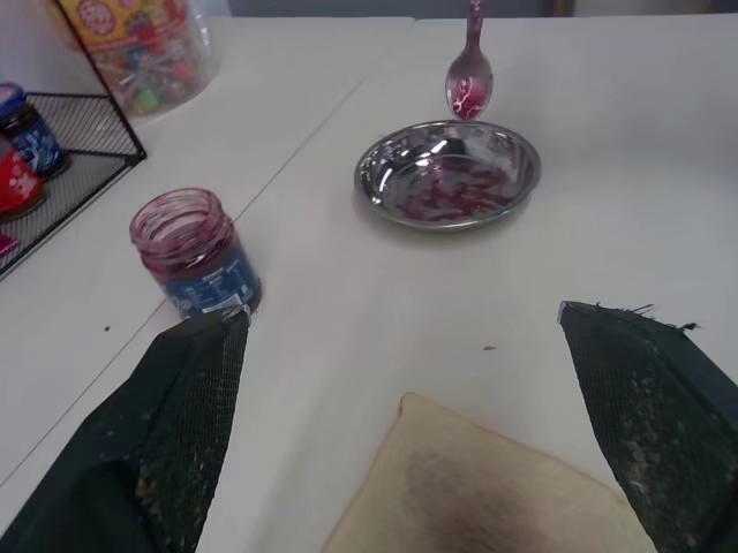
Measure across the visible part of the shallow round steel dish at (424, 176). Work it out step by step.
Actual size ≈ 13.7 cm
Edges: (355, 176), (539, 176)
Apparent size = 539 − 355 = 184 px
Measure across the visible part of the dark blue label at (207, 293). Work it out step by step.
Actual size ≈ 5.1 cm
Edges: (178, 309), (252, 271)
Apparent size = √((252 − 178)² + (309 − 271)²) = 83 px
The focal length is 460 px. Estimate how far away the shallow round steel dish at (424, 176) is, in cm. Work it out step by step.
Depth = focal length × actual size / apparent size = 460 × 13.7 / 184 = 34.2 cm
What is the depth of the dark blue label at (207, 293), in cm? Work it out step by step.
Depth = focal length × actual size / apparent size = 460 × 5.1 / 83 = 28.3 cm
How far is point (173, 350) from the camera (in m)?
0.073
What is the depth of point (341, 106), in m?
0.495
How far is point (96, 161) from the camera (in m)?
0.484
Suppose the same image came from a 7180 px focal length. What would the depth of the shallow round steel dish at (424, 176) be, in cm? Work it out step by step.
Depth = focal length × actual size / apparent size = 7180 × 13.7 / 184 = 534.6 cm
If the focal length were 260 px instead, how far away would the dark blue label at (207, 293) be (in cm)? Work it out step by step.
Depth = focal length × actual size / apparent size = 260 × 5.1 / 83 = 16.0 cm
